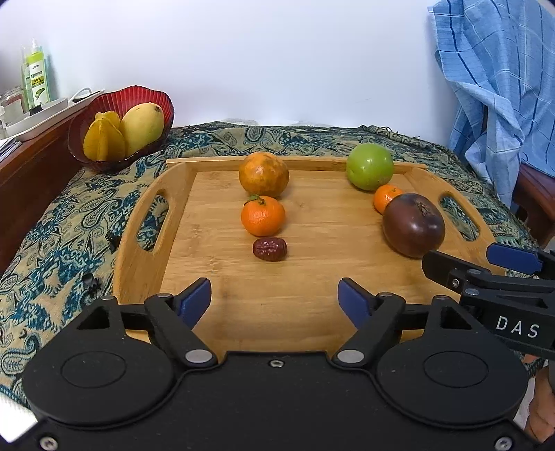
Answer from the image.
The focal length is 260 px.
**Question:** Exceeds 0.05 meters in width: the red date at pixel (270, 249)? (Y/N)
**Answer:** N

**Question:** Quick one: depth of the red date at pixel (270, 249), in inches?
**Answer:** 8.3 inches or so.

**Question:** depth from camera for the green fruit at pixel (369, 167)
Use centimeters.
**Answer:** Somewhere near 28.1 centimeters.

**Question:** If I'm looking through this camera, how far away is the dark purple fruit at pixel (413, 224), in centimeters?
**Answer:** The dark purple fruit at pixel (413, 224) sits about 20.4 centimeters away.

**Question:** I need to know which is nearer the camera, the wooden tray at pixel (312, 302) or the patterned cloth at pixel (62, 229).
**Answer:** Looks like the wooden tray.

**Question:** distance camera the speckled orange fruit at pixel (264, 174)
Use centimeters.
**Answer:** I'd estimate 25.7 centimeters.

